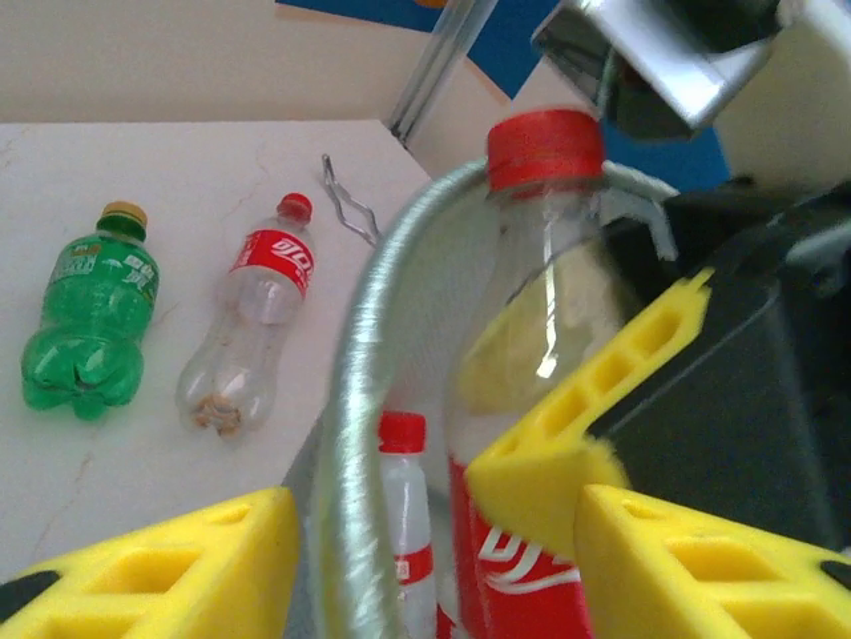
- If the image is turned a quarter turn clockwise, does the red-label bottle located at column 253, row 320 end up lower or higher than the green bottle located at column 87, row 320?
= lower
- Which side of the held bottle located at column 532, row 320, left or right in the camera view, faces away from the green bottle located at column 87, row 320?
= right
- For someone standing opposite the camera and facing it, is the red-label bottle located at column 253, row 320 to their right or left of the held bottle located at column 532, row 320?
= right
